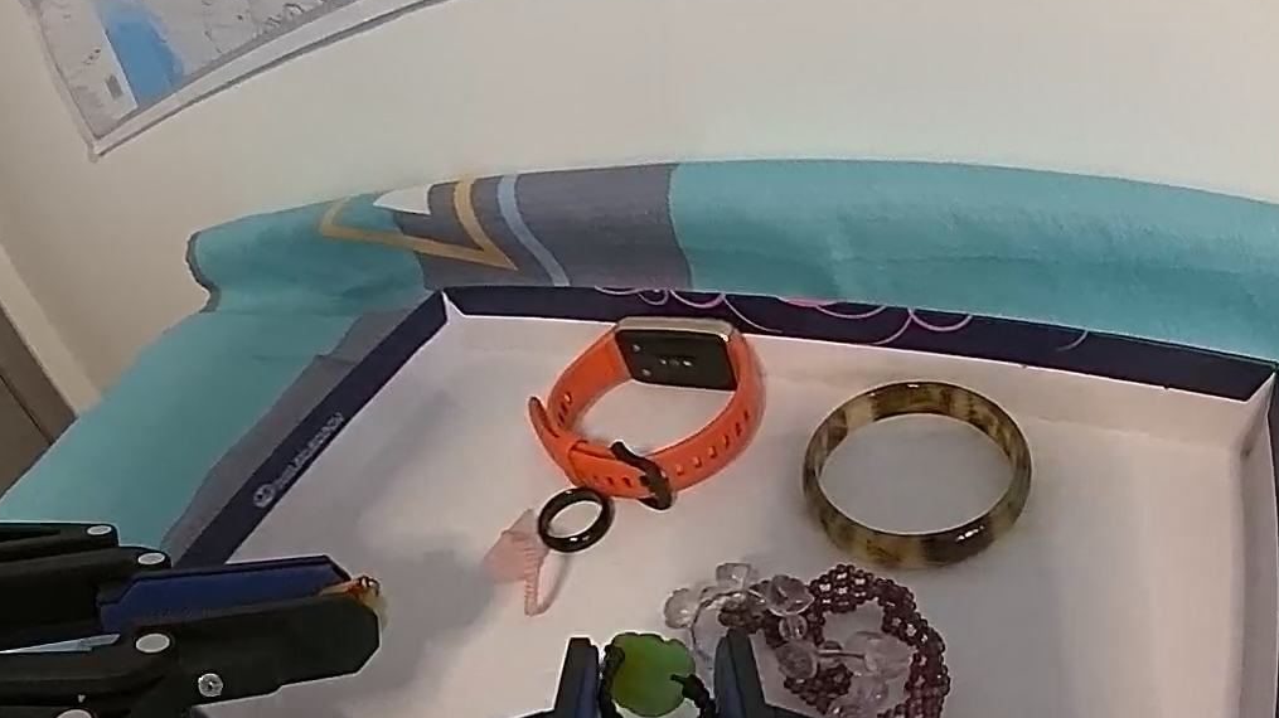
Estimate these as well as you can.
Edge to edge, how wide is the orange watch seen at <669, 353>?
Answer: 6.7 cm
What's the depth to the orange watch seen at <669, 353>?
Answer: 24.5 cm
